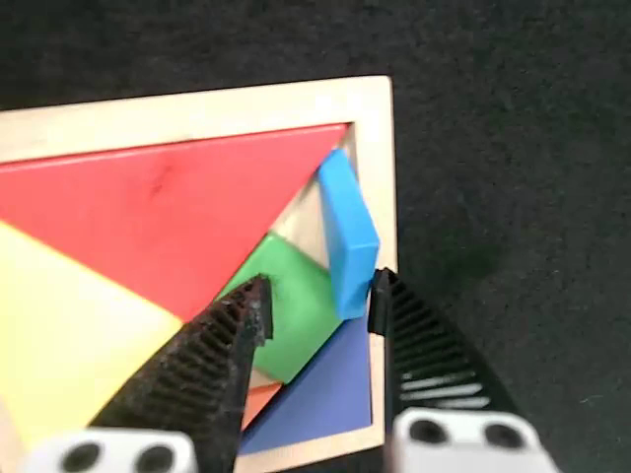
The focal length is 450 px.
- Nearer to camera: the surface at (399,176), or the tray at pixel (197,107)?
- The tray at pixel (197,107) sits closer.
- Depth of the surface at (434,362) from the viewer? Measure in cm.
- I'd say 9.4 cm.
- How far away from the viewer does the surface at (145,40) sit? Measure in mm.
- Roughly 109 mm.
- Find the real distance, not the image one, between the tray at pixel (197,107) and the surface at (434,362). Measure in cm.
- Roughly 8.1 cm.
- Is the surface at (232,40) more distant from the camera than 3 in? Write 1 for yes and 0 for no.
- 1
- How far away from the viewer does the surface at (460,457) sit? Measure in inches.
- Depth: 2.9 in.
